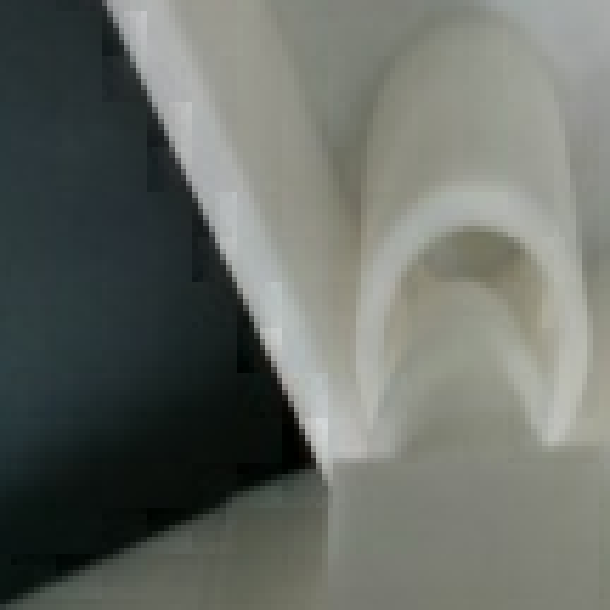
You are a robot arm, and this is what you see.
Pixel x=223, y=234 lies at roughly 12 cm from the camera.
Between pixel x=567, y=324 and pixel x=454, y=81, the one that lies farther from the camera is pixel x=454, y=81.
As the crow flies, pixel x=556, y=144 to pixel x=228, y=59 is 5 cm.
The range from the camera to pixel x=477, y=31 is 13 cm.
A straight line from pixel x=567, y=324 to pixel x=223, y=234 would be 5 cm long.
